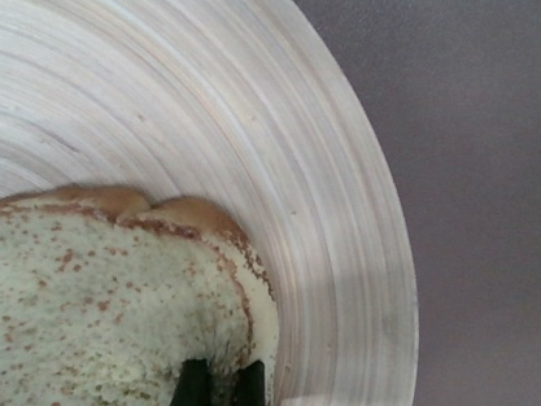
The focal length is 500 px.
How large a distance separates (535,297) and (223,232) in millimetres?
128

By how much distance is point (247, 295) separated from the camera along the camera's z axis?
146mm

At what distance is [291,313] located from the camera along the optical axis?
0.154 m

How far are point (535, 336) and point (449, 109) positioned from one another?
0.317 feet

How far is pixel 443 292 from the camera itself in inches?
7.46

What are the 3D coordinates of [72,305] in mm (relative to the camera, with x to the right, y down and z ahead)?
(-58, 30, 145)

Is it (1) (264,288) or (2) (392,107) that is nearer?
(1) (264,288)

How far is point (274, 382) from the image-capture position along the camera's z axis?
158 millimetres

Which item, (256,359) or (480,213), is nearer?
(256,359)

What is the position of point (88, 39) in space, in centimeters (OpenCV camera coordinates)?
(-5.0, -4.5, 13.5)

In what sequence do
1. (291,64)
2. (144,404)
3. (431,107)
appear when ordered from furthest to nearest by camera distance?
(431,107) > (144,404) > (291,64)

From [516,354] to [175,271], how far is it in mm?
141

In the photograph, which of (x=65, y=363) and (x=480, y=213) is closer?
(x=65, y=363)

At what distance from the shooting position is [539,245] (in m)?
0.188

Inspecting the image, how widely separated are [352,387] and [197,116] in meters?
0.095

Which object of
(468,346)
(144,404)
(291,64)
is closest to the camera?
(291,64)

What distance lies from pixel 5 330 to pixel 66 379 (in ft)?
0.077

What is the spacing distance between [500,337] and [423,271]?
4.3 centimetres

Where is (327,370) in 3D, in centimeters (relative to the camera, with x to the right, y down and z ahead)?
(1.8, 5.2, 15.6)

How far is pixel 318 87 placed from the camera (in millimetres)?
132

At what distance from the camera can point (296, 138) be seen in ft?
0.453

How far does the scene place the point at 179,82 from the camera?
0.138m

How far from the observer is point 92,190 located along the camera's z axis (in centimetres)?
15.1
